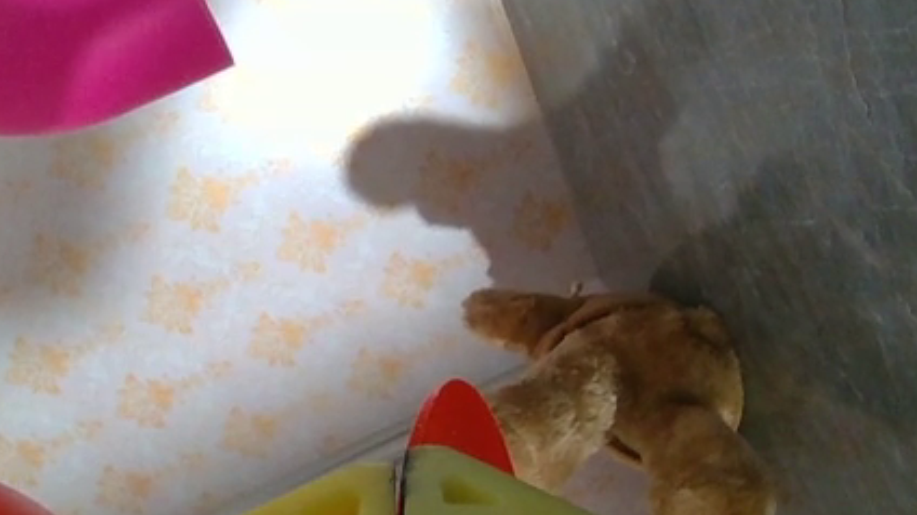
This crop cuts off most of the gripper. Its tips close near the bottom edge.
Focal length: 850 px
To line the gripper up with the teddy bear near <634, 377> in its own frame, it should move 124 millimeters right and 237 millimeters down.
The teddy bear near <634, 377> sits 414 millimeters from the gripper's fingertips.
